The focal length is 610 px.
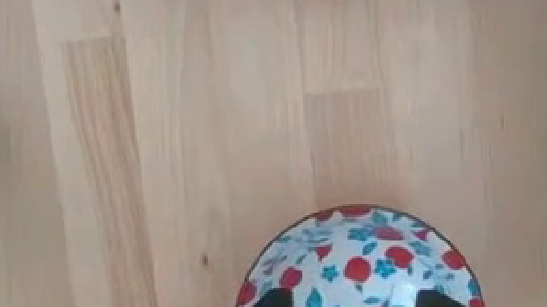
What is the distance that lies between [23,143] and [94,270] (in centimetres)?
8.1

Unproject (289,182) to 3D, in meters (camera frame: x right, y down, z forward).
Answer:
(0.009, 0.017, 0.338)

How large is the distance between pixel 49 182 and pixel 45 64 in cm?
6.5

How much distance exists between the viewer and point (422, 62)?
33.7cm

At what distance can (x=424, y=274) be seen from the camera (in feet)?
1.009

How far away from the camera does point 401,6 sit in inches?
13.32

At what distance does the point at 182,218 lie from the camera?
33.9 cm

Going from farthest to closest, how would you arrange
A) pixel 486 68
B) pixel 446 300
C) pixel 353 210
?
pixel 486 68 > pixel 353 210 > pixel 446 300

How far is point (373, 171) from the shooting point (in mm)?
336

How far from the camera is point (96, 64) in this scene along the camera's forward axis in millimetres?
343

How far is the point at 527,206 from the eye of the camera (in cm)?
33.2

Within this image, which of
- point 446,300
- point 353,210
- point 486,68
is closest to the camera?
point 446,300

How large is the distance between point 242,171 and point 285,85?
0.053 m

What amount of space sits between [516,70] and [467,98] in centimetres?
3.1

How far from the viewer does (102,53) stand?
0.343 meters

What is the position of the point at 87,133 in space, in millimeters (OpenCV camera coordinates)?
(-103, -10, 343)

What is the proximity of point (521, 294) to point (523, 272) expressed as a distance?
0.013 meters

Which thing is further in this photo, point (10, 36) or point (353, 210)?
point (10, 36)

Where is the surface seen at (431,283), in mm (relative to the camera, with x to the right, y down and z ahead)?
(82, 67, 305)

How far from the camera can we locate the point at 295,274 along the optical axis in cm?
31.6

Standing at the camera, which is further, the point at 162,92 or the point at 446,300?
the point at 162,92

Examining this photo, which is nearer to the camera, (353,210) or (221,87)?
(353,210)

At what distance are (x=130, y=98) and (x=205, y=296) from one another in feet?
0.386
